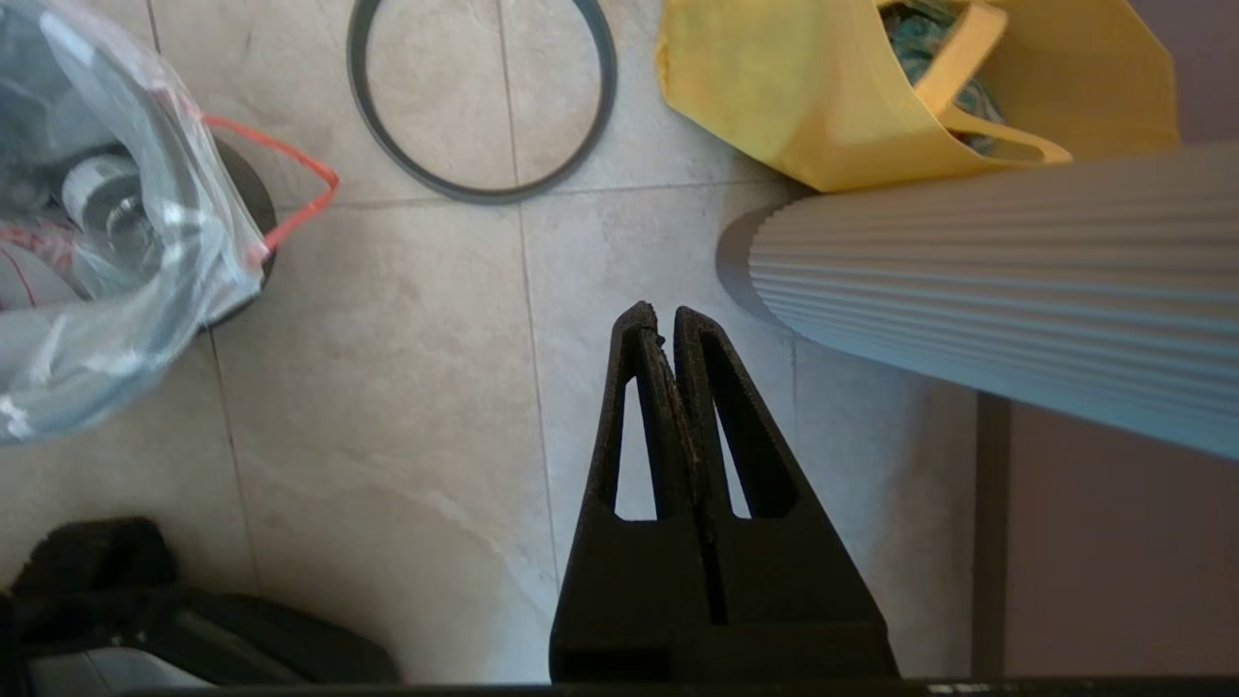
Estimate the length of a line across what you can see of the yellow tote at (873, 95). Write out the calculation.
Physical size ~ 40.4 cm
Edges: (664, 95), (1174, 95)
Apparent size = 1174 - 664 = 510 px
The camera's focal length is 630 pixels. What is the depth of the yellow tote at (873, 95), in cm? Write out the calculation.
Distance from the camera = focal length * physical size / apparent size = 630 * 40.4 / 510 = 49.9 cm
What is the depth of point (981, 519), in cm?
83.6
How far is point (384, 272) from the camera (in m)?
0.62
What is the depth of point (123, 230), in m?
0.40
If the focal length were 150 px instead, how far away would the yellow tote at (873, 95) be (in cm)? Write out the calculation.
Distance from the camera = focal length * physical size / apparent size = 150 * 40.4 / 510 = 11.9 cm
